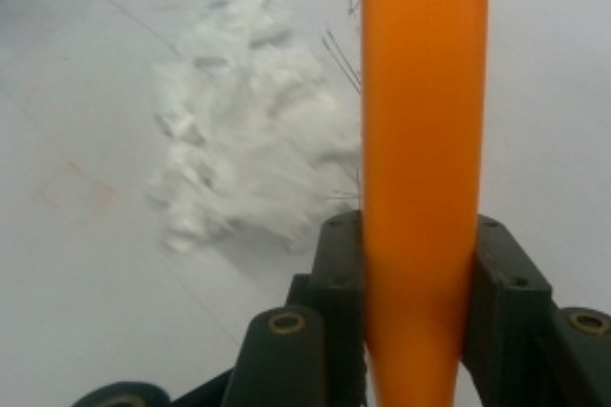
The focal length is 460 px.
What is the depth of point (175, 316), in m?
0.21
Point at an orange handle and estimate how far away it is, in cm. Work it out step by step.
Location: (423, 7)
Endpoints: (365, 224), (474, 224)
Size in the image = 474 − 365 = 109 px
True size ≈ 2.0 cm
Distance from the camera = focal length × true size / size in the image = 460 × 2.0 / 109 = 8.4 cm
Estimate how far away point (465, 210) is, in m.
0.09
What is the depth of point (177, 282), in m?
0.21
